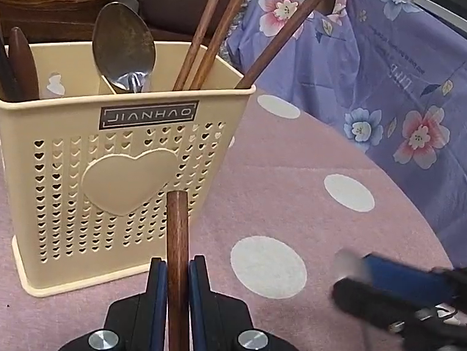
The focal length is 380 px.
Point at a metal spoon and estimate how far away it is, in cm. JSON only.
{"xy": [126, 50], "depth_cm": 21.4}
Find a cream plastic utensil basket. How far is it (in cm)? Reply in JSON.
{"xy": [116, 184], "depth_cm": 20.2}
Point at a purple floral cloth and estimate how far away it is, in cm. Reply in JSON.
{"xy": [452, 111], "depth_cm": 65.5}
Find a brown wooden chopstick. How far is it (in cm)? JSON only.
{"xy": [179, 350], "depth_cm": 11.0}
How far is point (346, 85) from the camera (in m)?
0.910
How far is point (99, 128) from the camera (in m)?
0.172
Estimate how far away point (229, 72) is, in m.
0.224
